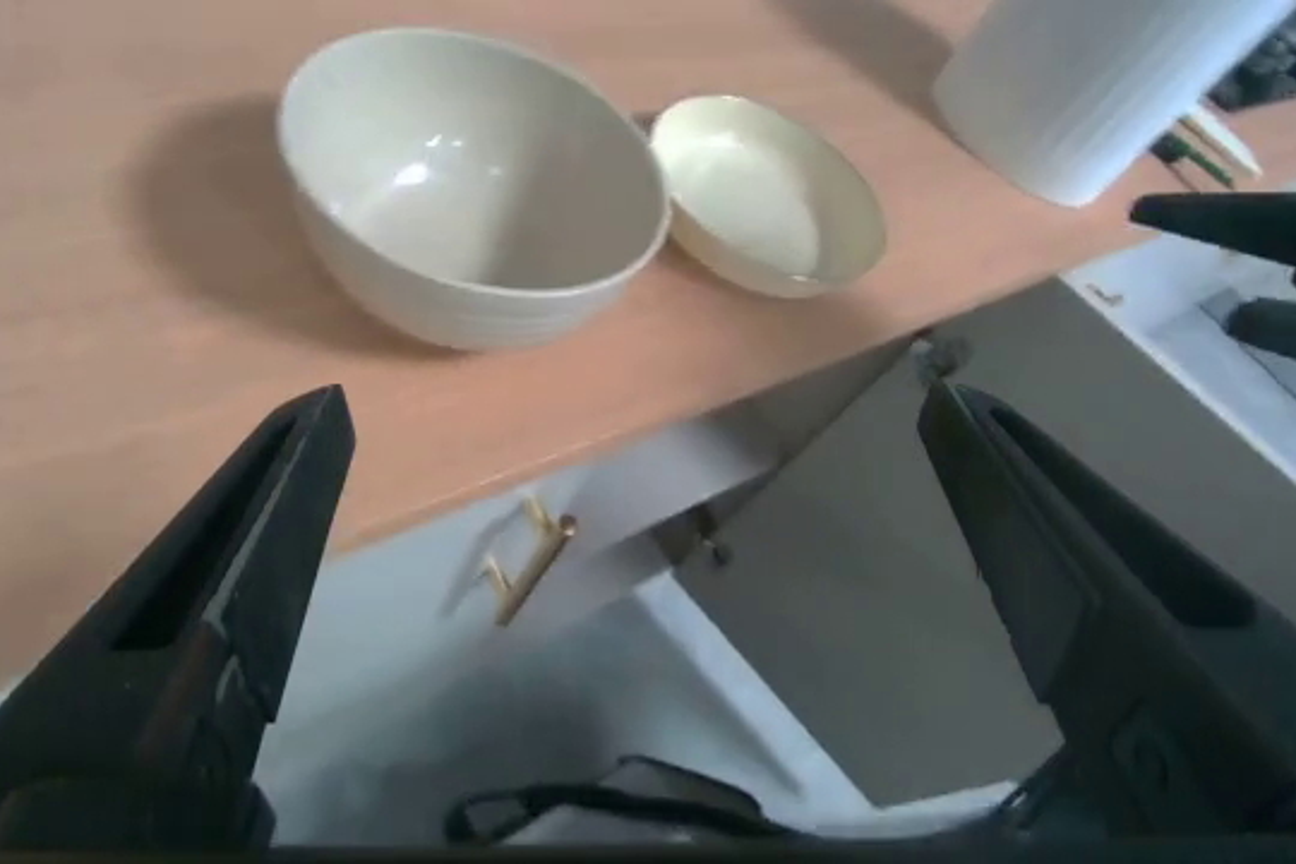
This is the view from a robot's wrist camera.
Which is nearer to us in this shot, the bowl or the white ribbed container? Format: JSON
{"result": "bowl"}

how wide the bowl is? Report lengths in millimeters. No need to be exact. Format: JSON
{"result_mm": 139}

